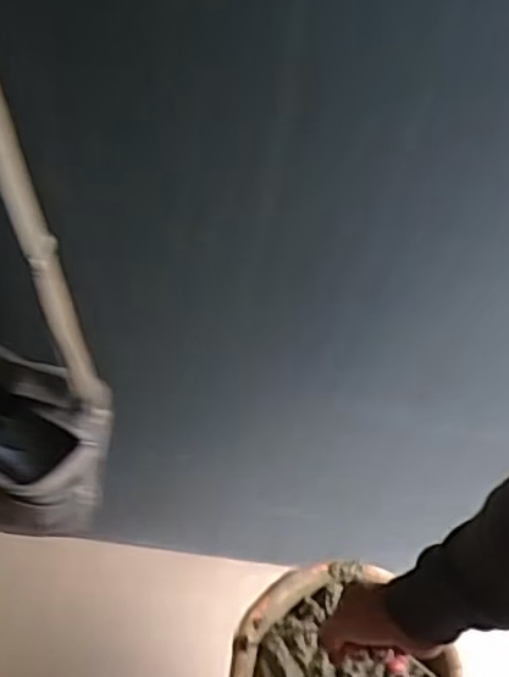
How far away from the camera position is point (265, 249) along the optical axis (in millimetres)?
850

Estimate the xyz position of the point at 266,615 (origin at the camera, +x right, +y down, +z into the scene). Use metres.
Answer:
(0.014, 0.307, 0.837)

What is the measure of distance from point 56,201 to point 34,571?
0.65m

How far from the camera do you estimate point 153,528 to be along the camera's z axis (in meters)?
1.10

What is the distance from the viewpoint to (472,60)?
673 mm

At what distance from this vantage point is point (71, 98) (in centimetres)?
68.1

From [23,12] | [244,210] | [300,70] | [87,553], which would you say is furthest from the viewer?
[87,553]

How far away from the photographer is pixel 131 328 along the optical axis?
0.92 metres

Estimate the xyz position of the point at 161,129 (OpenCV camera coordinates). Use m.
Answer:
(-0.084, -0.176, 0.719)

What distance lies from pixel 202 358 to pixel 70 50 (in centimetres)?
40.3

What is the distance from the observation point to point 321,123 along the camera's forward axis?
721 millimetres

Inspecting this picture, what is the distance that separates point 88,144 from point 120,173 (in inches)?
1.73

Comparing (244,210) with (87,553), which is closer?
(244,210)

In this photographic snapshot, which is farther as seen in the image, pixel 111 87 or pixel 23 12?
pixel 111 87

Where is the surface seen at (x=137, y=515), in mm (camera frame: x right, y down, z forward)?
(-168, 253, 1085)

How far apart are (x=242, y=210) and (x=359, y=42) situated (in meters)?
0.21

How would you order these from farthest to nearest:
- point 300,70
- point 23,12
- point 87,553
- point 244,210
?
point 87,553 > point 244,210 > point 300,70 > point 23,12

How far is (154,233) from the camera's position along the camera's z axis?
0.83 metres

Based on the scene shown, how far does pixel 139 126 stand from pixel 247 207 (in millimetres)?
142

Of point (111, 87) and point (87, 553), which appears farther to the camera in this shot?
point (87, 553)

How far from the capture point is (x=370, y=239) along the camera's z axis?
837 millimetres

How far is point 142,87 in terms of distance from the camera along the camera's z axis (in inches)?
26.49

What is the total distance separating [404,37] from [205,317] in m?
0.37
